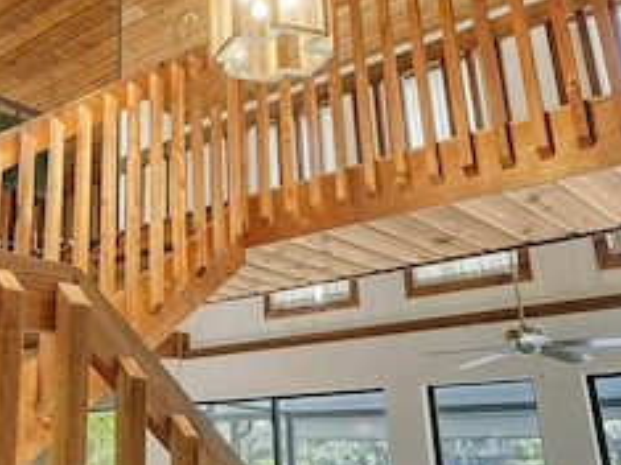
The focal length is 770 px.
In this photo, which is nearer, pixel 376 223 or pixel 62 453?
pixel 62 453

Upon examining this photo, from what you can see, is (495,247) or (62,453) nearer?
(62,453)

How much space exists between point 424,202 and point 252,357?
193 inches

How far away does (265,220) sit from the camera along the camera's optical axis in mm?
4151

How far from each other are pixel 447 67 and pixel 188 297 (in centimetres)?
165

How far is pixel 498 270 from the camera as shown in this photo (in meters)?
7.13

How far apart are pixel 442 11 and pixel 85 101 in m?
1.77

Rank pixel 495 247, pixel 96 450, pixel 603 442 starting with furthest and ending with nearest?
pixel 96 450, pixel 603 442, pixel 495 247

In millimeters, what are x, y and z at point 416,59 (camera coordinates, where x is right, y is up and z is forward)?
(474, 825, 3752)

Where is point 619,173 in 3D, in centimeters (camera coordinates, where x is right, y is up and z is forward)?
(126, 27, 355)

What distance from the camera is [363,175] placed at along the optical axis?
3964 millimetres

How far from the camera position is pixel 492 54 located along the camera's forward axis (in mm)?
3723

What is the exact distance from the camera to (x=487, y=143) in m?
3.71

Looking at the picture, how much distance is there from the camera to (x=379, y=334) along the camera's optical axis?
297 inches

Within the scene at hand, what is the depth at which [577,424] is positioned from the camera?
21.5 feet

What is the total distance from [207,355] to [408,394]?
2.41m

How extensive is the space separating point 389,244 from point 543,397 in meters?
2.96

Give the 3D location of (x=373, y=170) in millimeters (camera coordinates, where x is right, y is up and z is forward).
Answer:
(286, 315, 3922)

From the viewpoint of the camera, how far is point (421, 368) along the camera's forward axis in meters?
7.26

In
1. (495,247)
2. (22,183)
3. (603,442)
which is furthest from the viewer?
(603,442)

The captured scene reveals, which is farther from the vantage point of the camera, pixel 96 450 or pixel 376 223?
pixel 96 450

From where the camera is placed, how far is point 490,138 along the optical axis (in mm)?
3693

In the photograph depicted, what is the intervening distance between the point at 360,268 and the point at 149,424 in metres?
3.06
